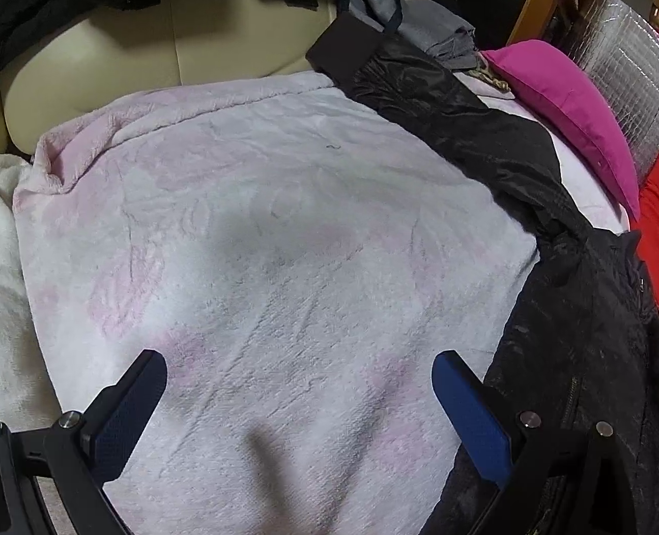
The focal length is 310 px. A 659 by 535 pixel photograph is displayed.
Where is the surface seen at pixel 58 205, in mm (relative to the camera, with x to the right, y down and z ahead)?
(-223, -51, 181)

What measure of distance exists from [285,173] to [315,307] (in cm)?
11.6

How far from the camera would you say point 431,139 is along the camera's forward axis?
0.329 meters

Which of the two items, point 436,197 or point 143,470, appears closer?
point 143,470

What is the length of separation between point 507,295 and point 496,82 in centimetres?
43.1

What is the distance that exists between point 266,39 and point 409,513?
471mm

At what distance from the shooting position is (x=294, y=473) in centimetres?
12.1

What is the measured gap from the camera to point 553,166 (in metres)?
0.277

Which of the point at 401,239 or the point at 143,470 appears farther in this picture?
the point at 401,239

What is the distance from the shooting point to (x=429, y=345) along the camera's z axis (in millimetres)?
174

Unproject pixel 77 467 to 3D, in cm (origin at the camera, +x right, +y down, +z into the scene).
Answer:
(-5.3, 4.5, 4.0)

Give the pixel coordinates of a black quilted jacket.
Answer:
[589, 335]

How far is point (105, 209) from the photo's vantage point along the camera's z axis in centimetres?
18.4

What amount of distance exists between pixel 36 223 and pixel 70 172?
0.055 metres

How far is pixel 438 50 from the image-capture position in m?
0.381

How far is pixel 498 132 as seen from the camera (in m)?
0.313

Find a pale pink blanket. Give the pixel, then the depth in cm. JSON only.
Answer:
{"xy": [258, 239], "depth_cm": 19.0}

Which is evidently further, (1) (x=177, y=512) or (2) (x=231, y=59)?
(2) (x=231, y=59)

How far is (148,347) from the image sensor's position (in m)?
0.140

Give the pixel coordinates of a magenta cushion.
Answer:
(568, 107)
